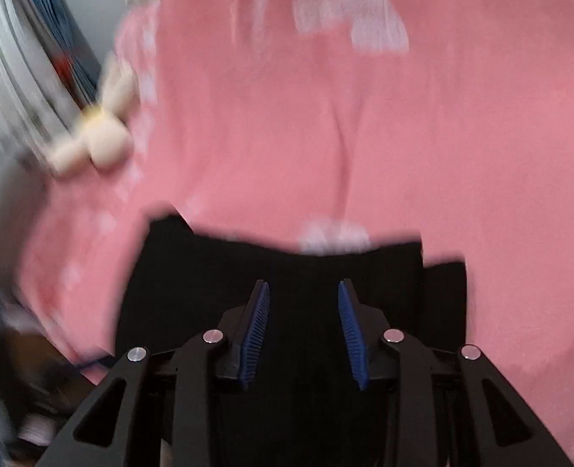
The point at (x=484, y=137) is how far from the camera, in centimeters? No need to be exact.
22

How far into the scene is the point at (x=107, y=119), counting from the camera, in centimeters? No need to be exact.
63

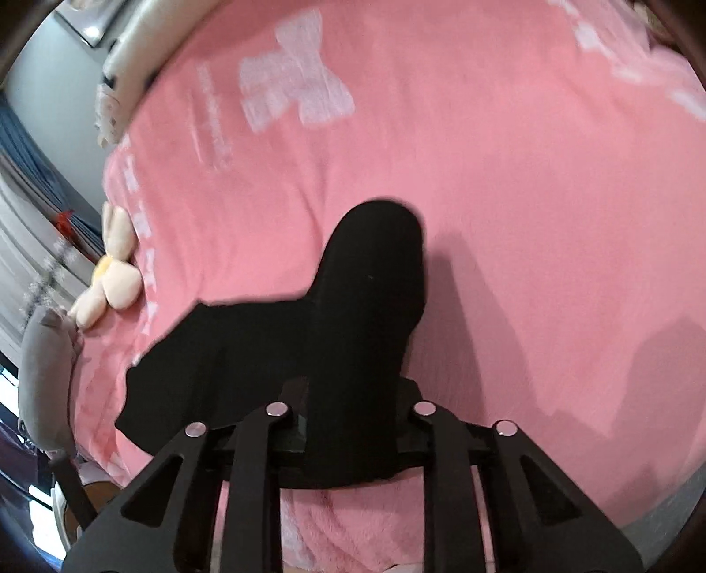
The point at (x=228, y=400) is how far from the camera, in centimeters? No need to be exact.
24

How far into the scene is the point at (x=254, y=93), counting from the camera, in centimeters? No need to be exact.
42

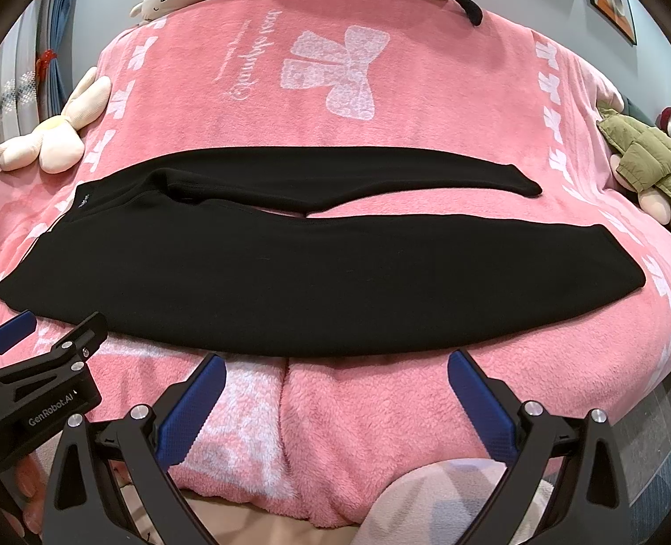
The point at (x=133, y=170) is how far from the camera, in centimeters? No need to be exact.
39

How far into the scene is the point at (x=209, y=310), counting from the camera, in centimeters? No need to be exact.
17

